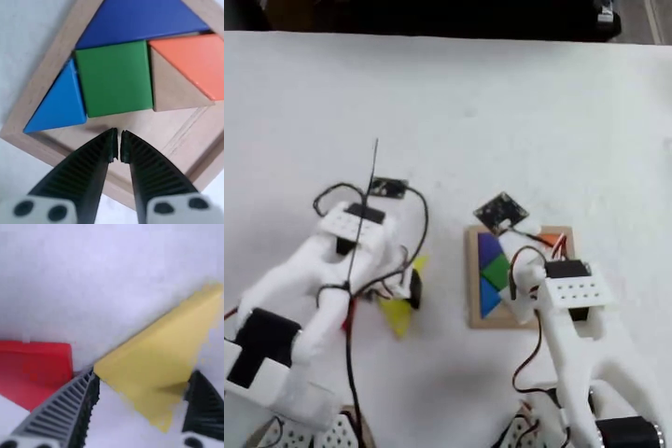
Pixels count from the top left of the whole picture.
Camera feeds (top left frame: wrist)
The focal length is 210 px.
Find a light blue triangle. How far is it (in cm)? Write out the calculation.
Position in the image: (57, 105)
Edges: (47, 95), (86, 120)
Apparent size = √((86 - 47)² + (120 - 95)²) = 46 px
True size ≈ 2.5 cm
Distance = focal length × true size / apparent size = 210 × 2.5 / 46 = 11.4 cm
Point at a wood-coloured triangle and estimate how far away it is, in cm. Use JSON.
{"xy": [173, 89], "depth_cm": 11.5}
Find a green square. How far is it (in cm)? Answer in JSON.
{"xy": [114, 77], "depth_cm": 11.1}
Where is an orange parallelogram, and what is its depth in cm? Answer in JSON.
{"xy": [208, 67], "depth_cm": 11.4}
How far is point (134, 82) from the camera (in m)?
0.112
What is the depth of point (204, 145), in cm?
13.4
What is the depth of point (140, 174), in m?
0.093
